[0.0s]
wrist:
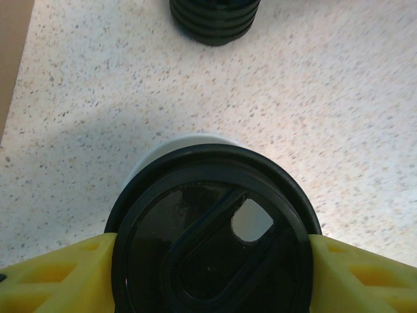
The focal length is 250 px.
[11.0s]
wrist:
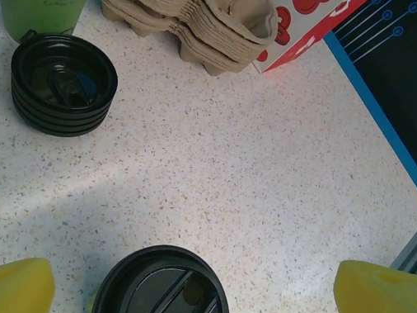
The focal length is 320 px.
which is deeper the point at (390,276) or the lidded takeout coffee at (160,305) The lidded takeout coffee at (160,305).
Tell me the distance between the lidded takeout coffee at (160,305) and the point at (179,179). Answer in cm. 18.9 centimetres.
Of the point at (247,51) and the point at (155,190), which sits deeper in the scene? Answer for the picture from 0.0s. The point at (247,51).
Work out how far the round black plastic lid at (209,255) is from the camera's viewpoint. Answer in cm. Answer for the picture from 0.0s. 8.8 centimetres.
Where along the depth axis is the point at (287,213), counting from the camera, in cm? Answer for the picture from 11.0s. 42.4 centimetres.
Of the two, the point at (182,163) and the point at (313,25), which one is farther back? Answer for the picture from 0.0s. The point at (313,25).
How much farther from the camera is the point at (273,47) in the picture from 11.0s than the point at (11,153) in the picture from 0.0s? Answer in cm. 24.7 centimetres.
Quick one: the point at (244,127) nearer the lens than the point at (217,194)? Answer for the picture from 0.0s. No.
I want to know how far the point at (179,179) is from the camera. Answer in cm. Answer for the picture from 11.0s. 36.1 centimetres.
